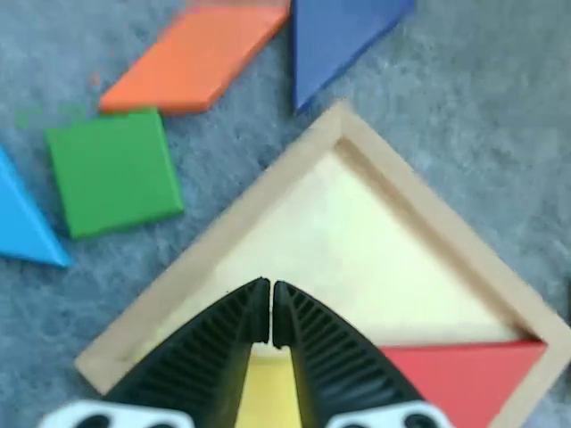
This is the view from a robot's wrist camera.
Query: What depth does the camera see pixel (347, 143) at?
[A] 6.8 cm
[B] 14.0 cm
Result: [B] 14.0 cm
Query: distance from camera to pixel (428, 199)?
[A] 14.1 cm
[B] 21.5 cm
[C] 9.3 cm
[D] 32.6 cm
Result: [A] 14.1 cm
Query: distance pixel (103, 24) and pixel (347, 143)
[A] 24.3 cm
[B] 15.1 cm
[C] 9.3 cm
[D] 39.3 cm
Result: [C] 9.3 cm
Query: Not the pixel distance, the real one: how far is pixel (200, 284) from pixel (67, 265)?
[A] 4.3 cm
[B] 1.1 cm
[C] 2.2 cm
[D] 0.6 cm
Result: [A] 4.3 cm
